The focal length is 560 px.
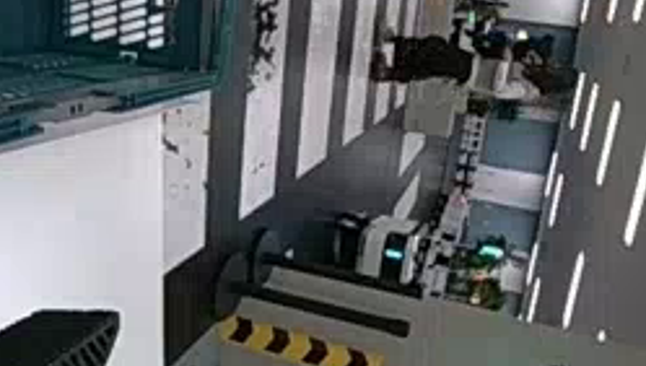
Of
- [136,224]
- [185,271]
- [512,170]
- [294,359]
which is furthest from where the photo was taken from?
[512,170]

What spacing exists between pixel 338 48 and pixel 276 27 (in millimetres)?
1087

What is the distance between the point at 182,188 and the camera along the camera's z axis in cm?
219.3

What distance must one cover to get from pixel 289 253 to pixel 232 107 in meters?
1.40

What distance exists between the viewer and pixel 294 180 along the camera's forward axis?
11.120 feet

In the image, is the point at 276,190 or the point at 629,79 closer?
the point at 276,190

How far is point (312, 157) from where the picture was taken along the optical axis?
366.2 centimetres

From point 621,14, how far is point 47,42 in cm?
992.6

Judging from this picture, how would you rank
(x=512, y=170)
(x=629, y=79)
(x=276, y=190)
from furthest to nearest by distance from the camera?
(x=512, y=170) → (x=629, y=79) → (x=276, y=190)

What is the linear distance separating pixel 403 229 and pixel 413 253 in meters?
0.21

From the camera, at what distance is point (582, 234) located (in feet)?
28.74

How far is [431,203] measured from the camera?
12.18m

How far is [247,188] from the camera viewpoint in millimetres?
2779

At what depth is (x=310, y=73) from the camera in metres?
3.28

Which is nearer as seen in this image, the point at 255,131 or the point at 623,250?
the point at 255,131

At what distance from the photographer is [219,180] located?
8.081 ft

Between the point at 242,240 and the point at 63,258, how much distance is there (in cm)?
231.4

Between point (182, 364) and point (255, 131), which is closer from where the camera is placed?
point (182, 364)

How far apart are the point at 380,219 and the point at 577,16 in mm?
11372

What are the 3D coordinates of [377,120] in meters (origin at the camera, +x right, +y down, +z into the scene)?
(0.513, -0.591, 5.275)

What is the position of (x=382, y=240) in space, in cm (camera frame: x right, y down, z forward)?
(45.0, 42.5, 427.2)

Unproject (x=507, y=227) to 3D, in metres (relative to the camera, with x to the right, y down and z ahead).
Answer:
(4.711, 1.117, 14.401)

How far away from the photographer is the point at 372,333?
2798mm
